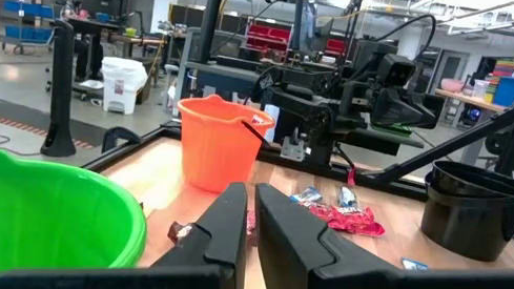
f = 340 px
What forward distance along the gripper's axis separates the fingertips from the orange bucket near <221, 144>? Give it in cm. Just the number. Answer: 39.9
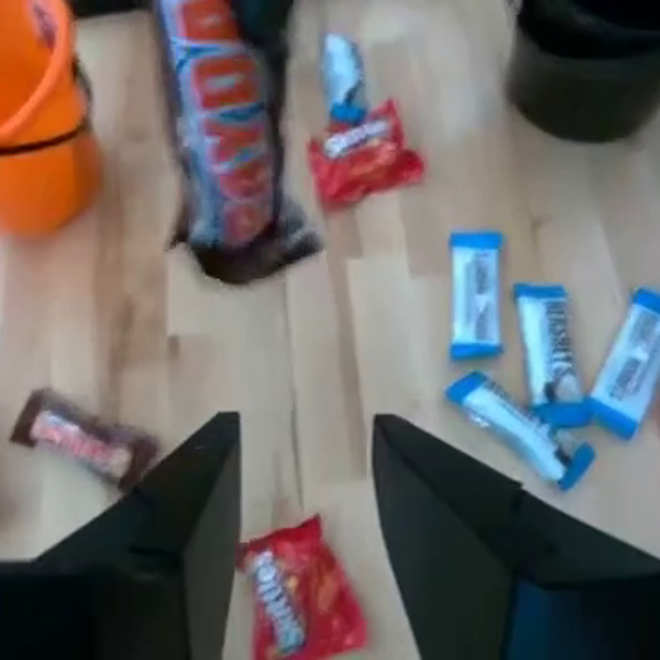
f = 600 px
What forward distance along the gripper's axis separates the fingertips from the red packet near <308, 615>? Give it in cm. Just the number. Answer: 17.0
